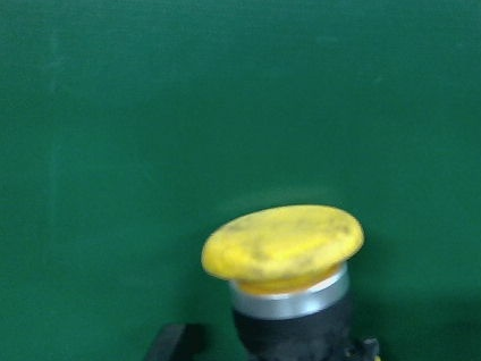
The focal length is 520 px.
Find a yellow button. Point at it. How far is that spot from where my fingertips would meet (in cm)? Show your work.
Where the fingertips would meet: at (349, 337), depth ≈ 16.0 cm
Yellow button: at (283, 249), depth ≈ 12.1 cm
Ahead = object depth - fingertip depth = 12.1 - 16.0 = -3.9 cm
Right of the fingertips ≈ -1.8 cm
Down from the fingertips ≈ -3.5 cm
Straight-line distance = √(ahead² + right² + down²) = √((-3.9)² + (-1.8)² + (-3.5)²) = 5.5 cm
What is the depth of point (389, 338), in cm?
14.3
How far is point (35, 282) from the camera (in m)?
0.133
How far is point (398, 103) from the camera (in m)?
0.137
